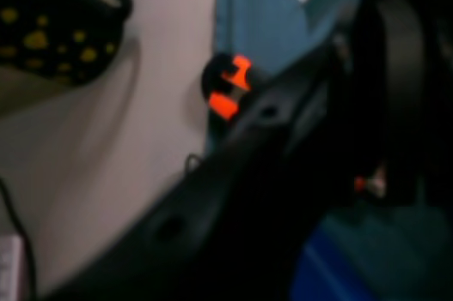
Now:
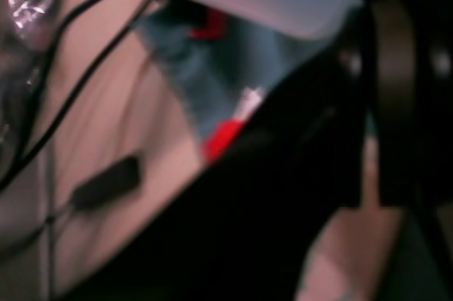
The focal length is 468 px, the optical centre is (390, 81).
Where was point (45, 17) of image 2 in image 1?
out of view
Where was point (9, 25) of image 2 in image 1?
out of view
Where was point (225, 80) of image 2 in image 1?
out of view
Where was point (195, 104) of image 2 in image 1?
out of view
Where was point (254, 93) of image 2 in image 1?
out of view
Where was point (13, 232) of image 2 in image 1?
out of view
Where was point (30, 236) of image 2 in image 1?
out of view
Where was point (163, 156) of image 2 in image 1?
out of view
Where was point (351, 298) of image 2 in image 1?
out of view
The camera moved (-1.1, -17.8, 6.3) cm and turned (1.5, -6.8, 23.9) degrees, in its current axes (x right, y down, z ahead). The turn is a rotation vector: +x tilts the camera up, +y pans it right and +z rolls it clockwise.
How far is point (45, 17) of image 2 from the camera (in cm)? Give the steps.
Same point in image 1: out of view, so can't triangulate
Depth by eye ~ 59.0 cm
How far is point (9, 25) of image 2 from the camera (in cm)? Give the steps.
Same point in image 1: out of view, so can't triangulate
Depth by eye ~ 61.2 cm
